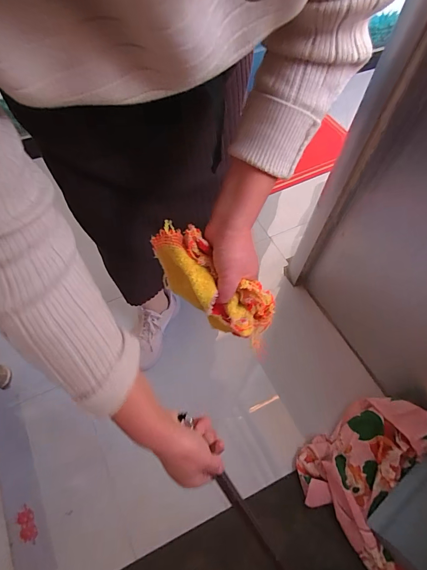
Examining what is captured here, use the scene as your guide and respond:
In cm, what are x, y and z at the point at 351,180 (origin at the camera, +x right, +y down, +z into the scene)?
(31.0, -23.3, 75.2)

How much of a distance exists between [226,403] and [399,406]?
1.332 metres

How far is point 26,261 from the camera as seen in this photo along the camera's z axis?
26.5 cm

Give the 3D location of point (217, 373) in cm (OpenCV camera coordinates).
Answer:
(2.4, 55.7, 210.6)

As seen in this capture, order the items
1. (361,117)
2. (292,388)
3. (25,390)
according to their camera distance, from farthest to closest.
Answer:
(292,388) > (25,390) > (361,117)

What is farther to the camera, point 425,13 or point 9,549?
point 9,549

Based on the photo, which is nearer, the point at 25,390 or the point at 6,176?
the point at 6,176

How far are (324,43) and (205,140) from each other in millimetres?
299

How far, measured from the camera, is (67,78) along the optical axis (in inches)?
8.98

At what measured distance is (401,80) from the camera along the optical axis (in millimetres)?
564

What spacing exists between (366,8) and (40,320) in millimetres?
373

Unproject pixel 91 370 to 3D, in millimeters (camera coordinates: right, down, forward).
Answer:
(-115, 81, 317)

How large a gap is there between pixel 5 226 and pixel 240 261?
255 mm

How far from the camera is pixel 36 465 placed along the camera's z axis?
858 millimetres

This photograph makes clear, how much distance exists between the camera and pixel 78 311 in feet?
1.008

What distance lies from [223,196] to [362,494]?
80.5 centimetres

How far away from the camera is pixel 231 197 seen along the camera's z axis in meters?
0.394

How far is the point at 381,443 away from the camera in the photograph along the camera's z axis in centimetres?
85.8

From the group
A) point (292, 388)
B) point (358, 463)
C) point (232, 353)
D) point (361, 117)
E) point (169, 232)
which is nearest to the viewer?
point (169, 232)

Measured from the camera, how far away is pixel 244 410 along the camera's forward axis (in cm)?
210.6

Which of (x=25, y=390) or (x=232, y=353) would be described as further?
(x=232, y=353)

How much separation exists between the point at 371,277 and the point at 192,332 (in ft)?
1.914

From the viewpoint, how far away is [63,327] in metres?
0.296
